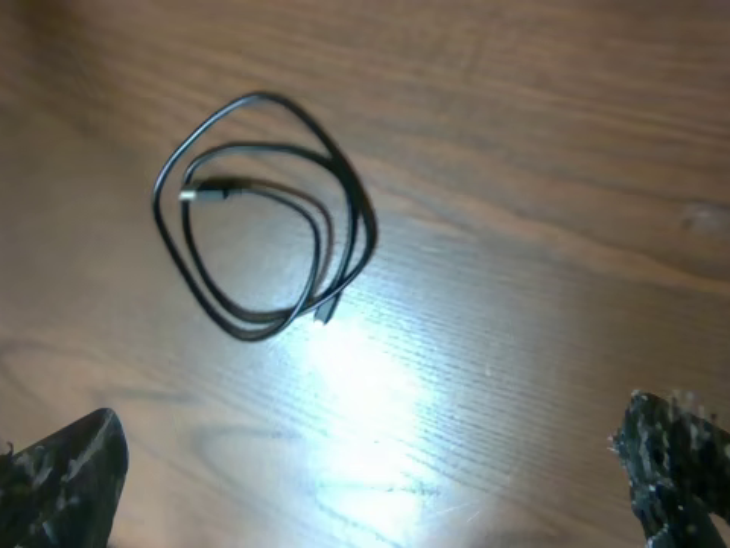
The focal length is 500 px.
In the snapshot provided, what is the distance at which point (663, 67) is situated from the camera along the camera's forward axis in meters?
0.24

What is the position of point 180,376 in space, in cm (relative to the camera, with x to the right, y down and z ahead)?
(-14.4, 8.0, 38.2)

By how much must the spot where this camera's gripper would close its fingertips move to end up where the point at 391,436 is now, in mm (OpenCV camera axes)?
(20, 79, 250)

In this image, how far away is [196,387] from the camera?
380 millimetres

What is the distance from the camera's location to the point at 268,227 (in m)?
0.33

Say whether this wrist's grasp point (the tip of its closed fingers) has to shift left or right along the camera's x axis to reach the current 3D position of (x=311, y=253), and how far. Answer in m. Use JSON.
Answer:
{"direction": "left", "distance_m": 0.034}

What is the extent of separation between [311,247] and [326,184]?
1.66 inches

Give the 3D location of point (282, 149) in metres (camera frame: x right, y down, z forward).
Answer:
(-0.052, -0.077, 0.306)

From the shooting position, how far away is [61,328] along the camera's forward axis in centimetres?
40.2

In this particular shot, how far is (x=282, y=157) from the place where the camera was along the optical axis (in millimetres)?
309

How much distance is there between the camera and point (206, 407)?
38.3cm

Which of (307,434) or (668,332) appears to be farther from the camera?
(307,434)

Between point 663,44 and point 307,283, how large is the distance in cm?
23.5

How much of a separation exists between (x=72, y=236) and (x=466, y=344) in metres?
0.30

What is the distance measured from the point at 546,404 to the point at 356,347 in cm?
12.5

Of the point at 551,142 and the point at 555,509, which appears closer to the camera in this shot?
the point at 551,142

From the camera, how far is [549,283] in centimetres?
28.7

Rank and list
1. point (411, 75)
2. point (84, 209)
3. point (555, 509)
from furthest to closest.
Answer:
point (84, 209), point (555, 509), point (411, 75)

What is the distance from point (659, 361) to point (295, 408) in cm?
23.7

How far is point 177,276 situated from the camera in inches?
14.02

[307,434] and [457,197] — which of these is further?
[307,434]

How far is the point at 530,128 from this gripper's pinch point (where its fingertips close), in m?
0.23

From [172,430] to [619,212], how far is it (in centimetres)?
36.0

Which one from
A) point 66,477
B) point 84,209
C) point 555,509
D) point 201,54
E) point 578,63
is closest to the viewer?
point 66,477

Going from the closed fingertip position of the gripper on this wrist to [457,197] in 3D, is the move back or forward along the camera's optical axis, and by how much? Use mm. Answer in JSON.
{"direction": "forward", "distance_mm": 193}

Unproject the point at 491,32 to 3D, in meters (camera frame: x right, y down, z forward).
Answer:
(0.067, -0.127, 0.259)

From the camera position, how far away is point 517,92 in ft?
0.86
